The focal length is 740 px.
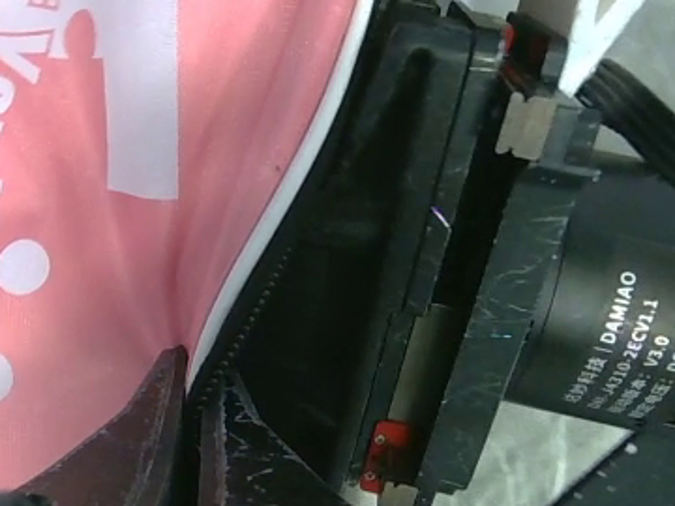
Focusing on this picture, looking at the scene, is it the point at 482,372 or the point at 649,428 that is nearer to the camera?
the point at 482,372

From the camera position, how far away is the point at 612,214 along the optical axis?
0.472 feet

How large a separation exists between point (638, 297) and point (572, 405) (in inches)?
1.04

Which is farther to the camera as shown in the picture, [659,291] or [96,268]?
[96,268]

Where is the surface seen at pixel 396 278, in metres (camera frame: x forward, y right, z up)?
(0.132, 0.010, -0.005)

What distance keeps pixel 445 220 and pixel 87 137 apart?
0.298 feet

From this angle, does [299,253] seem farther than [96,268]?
No

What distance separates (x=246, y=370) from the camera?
0.472 feet

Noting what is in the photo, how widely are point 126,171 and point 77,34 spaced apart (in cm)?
3.5

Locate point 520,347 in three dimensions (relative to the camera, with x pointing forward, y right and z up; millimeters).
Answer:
(134, 32, -17)

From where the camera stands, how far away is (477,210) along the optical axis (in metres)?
0.132

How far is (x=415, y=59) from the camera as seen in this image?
0.120 metres

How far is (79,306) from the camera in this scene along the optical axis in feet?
0.549

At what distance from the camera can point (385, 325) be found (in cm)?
13.6

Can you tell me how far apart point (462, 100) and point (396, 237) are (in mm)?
25

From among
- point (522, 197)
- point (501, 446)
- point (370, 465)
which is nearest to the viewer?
point (522, 197)

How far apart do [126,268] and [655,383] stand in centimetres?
11.3

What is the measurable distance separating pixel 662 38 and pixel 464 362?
8.56 inches

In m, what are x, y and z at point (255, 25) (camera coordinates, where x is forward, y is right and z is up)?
(0.162, -0.018, 0.050)

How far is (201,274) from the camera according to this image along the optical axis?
0.155 m

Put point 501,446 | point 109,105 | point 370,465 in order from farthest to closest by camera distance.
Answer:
point 501,446 → point 109,105 → point 370,465

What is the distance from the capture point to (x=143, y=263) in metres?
0.168

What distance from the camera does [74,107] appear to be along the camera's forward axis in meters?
0.170
